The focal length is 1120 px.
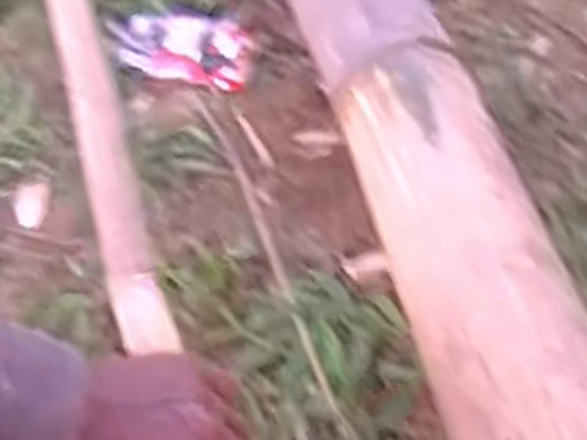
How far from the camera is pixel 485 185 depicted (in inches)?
25.07

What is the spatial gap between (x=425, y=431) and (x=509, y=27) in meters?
0.43

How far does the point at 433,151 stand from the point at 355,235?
0.675 feet

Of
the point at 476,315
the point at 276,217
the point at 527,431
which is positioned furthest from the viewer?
the point at 276,217

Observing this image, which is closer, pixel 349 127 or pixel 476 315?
pixel 476 315

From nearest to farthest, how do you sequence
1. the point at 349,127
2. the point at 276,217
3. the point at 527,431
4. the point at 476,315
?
the point at 527,431 < the point at 476,315 < the point at 349,127 < the point at 276,217

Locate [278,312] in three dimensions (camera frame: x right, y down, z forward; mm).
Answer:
(-11, 64, 788)

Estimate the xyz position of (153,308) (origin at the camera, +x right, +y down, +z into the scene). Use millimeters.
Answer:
(-75, 47, 601)

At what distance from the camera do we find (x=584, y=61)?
0.98 metres

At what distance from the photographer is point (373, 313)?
2.646 ft

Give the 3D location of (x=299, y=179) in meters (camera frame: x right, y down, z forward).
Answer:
(0.004, -0.032, 0.906)

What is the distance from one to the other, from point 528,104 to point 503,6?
0.13 m

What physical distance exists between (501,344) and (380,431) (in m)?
0.19

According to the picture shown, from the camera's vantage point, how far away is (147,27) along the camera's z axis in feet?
3.37

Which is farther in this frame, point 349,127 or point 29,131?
point 29,131

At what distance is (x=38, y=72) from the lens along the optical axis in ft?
3.33

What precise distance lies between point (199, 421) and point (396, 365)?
29.0 centimetres

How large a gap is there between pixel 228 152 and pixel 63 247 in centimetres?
15.7

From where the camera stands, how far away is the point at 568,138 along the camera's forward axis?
3.017ft

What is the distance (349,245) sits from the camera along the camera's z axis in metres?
0.86

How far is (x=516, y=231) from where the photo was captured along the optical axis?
611mm

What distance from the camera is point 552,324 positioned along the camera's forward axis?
1.838ft
